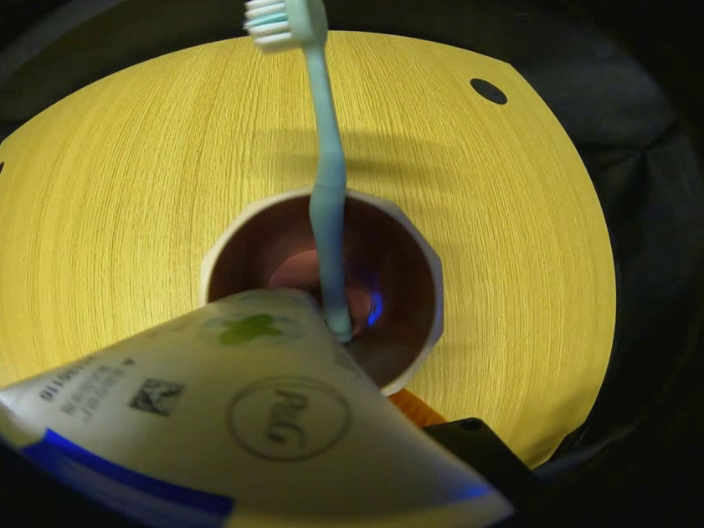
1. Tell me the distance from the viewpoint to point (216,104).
5.9 in.
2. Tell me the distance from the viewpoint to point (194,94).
5.8 in.
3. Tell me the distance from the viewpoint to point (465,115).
7.6 in.
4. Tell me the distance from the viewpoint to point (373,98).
7.0 in.
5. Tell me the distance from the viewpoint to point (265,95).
6.3 in.
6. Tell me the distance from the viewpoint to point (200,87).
5.9 in.
